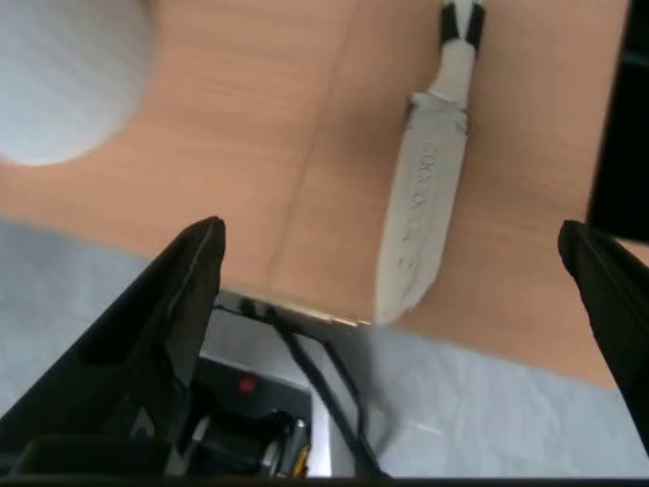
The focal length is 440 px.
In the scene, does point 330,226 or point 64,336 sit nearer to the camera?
point 330,226

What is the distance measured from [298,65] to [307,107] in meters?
0.034

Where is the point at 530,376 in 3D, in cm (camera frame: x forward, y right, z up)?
(91.8, 44.3, -28.7)

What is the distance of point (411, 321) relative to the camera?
0.872ft

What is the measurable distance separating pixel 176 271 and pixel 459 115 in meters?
0.237

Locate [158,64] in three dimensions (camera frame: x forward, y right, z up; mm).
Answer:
(334, -121, 132)

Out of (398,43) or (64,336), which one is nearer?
(398,43)

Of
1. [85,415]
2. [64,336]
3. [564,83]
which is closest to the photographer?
[85,415]

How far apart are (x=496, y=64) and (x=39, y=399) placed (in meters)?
0.306

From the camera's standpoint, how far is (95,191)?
1.054 feet

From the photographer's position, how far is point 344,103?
0.993ft

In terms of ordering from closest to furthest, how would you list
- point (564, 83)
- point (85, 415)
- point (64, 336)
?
1. point (85, 415)
2. point (564, 83)
3. point (64, 336)

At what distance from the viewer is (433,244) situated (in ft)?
0.888

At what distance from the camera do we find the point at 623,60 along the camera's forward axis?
0.272m

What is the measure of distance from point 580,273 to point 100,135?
0.329 meters

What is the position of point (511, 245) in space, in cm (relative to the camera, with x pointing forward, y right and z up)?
(26.3, 11.5, -0.1)

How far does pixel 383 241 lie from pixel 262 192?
0.088 meters

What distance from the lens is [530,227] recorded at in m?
0.263

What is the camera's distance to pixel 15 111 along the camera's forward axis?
28.7cm

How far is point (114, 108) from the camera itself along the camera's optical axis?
1.068ft

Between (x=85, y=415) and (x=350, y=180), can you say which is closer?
(x=85, y=415)

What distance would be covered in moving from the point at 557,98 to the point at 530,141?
0.036 m

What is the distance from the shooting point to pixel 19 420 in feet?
0.224
